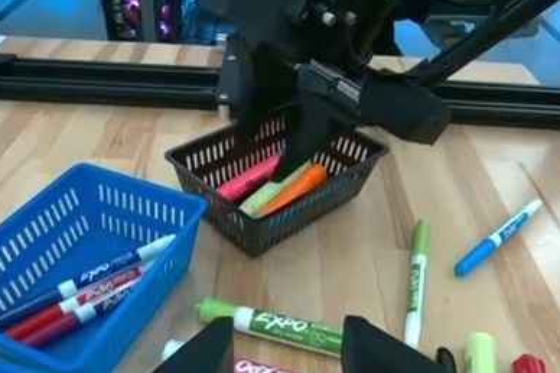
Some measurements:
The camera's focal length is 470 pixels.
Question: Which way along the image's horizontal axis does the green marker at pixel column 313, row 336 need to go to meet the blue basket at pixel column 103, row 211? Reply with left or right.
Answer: left

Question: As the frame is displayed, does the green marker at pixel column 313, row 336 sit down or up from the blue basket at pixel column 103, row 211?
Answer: down

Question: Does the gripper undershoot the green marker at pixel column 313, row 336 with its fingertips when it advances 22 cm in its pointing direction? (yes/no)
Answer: No

